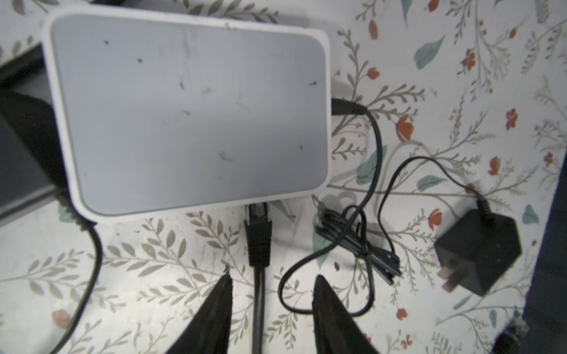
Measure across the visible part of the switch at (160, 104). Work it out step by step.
True size ≈ 10.6 cm
Edges: (56, 119), (330, 81)
Size in pixels = sqrt((330 - 56)^2 + (119 - 81)^2) = 277 px
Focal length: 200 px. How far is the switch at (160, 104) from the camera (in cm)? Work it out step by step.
Depth = focal length * true size / size in pixels = 200 * 10.6 / 277 = 7.7 cm
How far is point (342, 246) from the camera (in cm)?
12.3
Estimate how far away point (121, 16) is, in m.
0.069
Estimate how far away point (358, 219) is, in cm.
13.3
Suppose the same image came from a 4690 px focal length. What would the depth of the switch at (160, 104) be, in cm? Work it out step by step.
Depth = focal length * true size / size in pixels = 4690 * 10.6 / 277 = 179.5 cm
